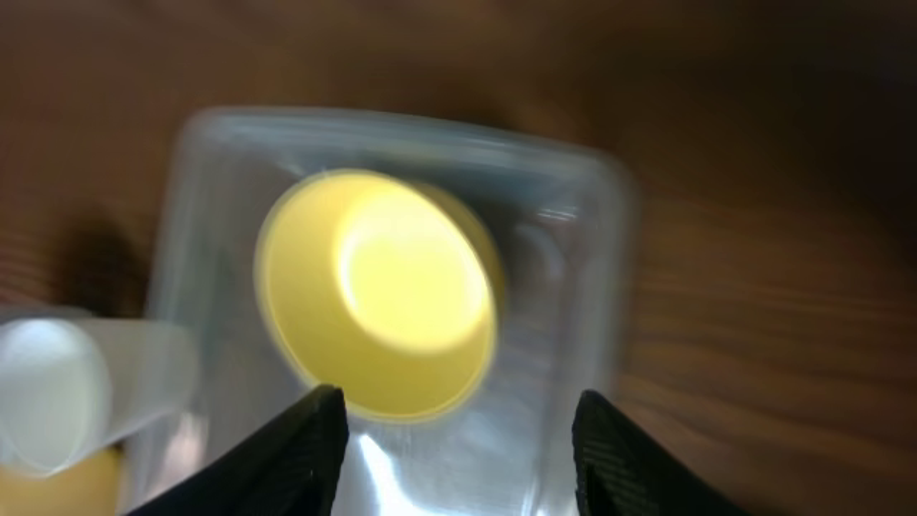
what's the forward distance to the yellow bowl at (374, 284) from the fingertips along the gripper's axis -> Roughly 137 mm ahead of the tips.
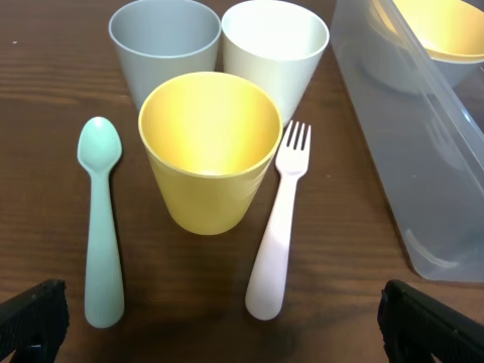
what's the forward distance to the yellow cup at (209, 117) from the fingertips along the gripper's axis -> Roughly 134 mm ahead of the tips.
